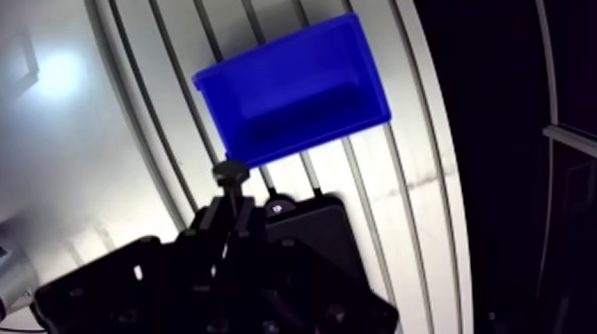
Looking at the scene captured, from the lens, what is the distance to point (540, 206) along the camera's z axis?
1.425 m

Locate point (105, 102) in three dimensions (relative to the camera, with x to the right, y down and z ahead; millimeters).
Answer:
(-226, -88, 354)

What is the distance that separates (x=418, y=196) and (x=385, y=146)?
7.9cm

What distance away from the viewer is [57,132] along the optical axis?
368mm

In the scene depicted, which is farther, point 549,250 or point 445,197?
point 549,250

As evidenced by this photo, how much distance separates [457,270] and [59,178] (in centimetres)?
57.8

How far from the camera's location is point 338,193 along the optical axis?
1.312 ft

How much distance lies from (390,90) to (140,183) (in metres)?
0.313

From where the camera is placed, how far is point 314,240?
41.2 cm

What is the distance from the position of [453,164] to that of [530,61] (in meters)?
1.270

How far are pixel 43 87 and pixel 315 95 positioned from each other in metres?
0.356

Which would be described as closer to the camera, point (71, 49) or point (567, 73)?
point (71, 49)

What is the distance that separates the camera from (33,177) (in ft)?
1.277

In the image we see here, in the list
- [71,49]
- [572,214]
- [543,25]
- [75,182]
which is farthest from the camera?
[572,214]

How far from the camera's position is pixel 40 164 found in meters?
0.383

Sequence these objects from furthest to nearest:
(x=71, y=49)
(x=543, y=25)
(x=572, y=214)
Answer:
(x=572, y=214) → (x=543, y=25) → (x=71, y=49)

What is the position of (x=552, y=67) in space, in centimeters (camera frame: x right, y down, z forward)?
(116.3, -49.4, 115.6)

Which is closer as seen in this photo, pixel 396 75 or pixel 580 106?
pixel 396 75

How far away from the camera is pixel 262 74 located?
0.352 metres

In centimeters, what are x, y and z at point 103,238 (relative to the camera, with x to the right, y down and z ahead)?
(-26.7, 8.7, 41.6)

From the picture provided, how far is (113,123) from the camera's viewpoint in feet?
1.187

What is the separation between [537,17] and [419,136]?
136.5 cm

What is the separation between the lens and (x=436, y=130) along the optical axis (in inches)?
14.61
